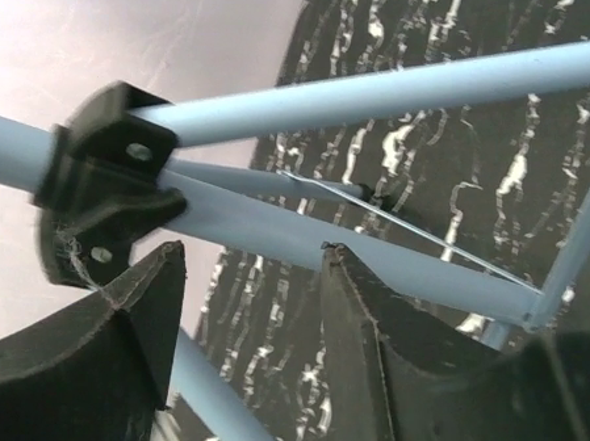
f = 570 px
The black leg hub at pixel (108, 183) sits 16 cm from the camera.
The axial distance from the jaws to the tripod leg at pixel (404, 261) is 4 cm.
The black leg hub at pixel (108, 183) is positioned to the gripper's left.
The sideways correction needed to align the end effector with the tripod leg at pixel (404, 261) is 6 cm right.
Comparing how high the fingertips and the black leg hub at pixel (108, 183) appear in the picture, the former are lower.
